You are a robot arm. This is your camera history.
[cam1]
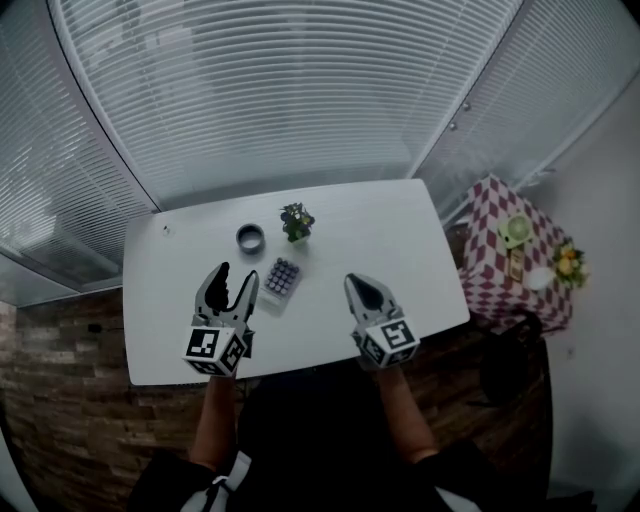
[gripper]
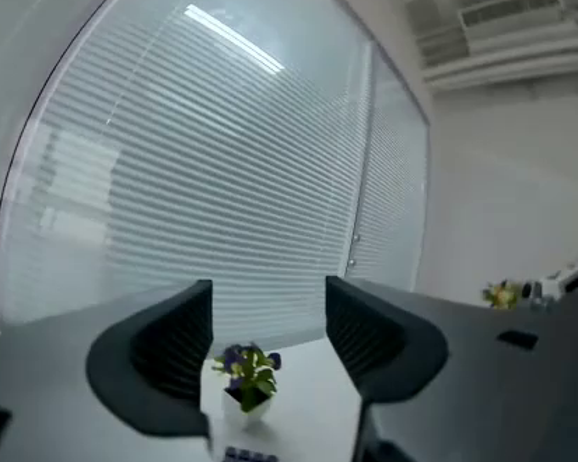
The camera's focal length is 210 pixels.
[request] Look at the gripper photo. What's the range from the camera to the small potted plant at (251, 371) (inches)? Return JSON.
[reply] {"estimate_in": 13.0}
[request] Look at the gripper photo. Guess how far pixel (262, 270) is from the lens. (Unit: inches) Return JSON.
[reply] {"estimate_in": 24.3}
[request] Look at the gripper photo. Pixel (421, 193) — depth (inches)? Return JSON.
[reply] {"estimate_in": 57.0}
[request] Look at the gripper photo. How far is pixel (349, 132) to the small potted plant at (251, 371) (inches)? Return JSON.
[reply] {"estimate_in": 33.5}
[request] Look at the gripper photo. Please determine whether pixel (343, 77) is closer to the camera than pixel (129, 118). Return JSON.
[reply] {"estimate": false}
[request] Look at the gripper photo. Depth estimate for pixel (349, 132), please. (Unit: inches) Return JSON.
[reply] {"estimate_in": 31.5}
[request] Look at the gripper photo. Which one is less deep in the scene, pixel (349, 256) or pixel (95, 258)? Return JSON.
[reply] {"estimate": "pixel (95, 258)"}
